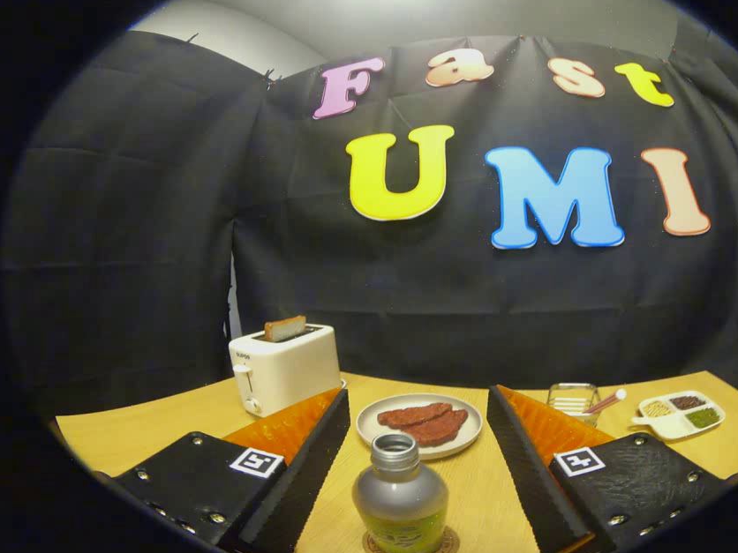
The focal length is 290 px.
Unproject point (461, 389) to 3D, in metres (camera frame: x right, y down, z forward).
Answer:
(0.178, 0.263, 0.520)

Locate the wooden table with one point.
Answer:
(134, 436)

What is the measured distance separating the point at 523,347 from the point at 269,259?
804mm

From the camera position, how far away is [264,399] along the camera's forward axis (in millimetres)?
422

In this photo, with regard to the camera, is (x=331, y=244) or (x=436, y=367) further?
(x=331, y=244)

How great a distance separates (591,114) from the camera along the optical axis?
463mm

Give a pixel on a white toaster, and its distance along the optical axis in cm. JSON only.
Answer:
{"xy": [285, 369], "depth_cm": 45.0}

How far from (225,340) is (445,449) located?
909mm

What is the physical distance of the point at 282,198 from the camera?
0.917 meters

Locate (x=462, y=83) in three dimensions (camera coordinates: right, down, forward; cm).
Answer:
(24.3, -66.4, 64.0)

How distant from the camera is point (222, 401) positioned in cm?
50.9

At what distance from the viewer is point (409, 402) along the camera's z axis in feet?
1.433

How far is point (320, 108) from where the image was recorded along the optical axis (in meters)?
0.888

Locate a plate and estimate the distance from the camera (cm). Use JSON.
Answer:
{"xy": [373, 413], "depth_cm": 41.8}

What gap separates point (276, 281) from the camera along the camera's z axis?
90.7cm

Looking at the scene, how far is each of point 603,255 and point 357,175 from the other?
0.673 metres

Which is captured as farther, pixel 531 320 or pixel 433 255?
pixel 433 255

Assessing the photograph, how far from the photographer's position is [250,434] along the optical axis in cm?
8.9

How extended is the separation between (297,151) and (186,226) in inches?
19.17

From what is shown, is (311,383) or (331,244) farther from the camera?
(331,244)

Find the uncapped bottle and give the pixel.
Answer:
(401, 501)
